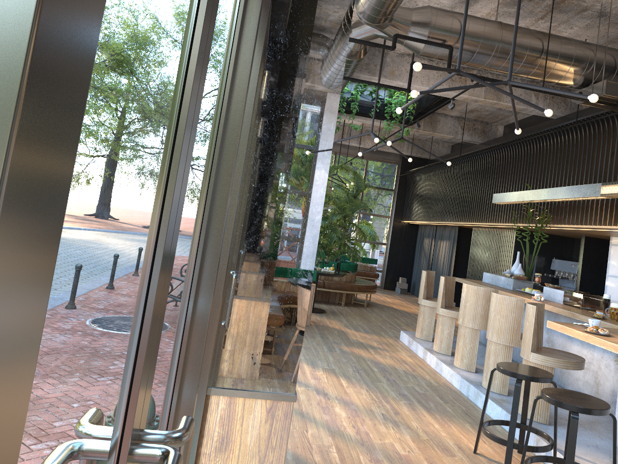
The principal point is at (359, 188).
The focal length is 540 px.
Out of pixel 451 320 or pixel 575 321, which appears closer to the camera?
pixel 575 321

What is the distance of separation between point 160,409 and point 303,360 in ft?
16.6

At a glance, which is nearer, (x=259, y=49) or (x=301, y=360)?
(x=259, y=49)

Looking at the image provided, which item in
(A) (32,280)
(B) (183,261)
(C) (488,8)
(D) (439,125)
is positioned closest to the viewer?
(A) (32,280)

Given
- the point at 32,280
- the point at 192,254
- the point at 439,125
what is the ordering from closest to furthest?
the point at 32,280
the point at 192,254
the point at 439,125

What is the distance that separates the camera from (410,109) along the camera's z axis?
10.3 meters

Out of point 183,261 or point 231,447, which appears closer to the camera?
point 183,261

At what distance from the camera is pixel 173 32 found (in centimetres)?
71

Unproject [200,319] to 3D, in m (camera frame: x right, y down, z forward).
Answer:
(-0.47, 0.38, 1.57)

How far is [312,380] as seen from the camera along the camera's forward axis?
539 cm

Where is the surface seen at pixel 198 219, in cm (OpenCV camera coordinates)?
(-42, 8, 140)

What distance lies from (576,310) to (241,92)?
5.13 metres

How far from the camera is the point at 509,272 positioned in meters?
7.77

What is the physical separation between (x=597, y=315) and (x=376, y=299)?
820 centimetres

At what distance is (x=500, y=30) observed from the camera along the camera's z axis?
18.8 ft

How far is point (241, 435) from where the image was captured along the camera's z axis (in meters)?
2.33

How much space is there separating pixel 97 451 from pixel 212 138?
88 cm

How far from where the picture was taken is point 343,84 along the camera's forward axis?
7501mm

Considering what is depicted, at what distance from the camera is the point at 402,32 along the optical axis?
18.4 ft

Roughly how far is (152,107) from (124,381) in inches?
15.5

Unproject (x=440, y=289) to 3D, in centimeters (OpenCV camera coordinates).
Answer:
(107, 132, 707)

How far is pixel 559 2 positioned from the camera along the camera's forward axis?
611 centimetres

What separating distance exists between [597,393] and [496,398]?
1.14 m
